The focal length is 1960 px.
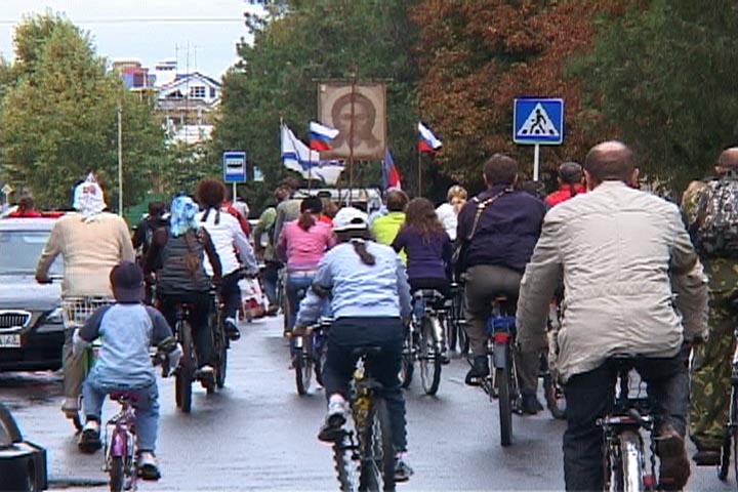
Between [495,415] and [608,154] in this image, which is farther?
[495,415]

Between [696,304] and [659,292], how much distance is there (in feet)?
2.08

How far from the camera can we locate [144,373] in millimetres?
11461

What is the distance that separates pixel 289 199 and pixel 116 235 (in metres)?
11.9

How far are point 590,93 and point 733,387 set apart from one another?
18.2 m

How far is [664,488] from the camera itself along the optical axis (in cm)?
827

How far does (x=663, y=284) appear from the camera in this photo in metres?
8.35

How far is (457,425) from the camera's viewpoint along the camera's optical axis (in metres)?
15.5

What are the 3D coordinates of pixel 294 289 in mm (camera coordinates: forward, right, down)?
(19547, -740, 434)

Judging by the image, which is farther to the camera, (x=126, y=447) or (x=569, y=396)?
(x=126, y=447)

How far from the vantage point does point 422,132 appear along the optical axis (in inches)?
1414

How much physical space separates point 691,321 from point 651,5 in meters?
16.7

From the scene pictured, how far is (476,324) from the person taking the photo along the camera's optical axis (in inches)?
579

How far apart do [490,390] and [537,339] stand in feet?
19.7

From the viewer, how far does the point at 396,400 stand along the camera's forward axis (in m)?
11.3

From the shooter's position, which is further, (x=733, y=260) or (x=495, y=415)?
(x=495, y=415)

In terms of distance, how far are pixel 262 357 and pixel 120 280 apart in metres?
11.3

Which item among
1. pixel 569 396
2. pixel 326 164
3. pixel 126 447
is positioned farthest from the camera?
pixel 326 164

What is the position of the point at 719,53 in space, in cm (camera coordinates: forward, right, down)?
(2105, 375, -206)

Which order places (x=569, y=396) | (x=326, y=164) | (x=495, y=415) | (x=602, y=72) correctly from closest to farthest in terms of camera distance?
(x=569, y=396), (x=495, y=415), (x=602, y=72), (x=326, y=164)

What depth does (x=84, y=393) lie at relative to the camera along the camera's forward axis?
489 inches

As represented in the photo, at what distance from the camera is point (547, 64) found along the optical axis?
157 ft

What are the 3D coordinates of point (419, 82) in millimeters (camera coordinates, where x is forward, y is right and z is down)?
(58938, 1523, -4907)
